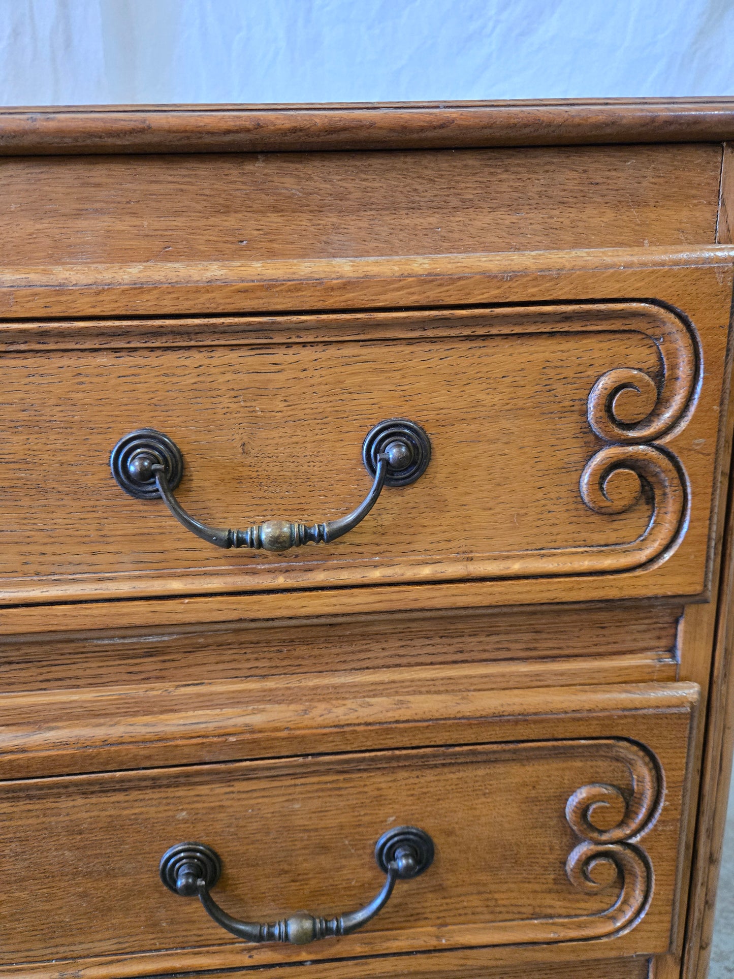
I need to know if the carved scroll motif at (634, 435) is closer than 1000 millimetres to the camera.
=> yes
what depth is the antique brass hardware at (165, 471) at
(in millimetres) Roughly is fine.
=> 399 millimetres
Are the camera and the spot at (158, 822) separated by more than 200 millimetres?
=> yes
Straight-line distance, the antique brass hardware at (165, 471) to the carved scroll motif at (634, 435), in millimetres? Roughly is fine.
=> 204 millimetres
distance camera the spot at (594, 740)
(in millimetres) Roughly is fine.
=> 450 millimetres
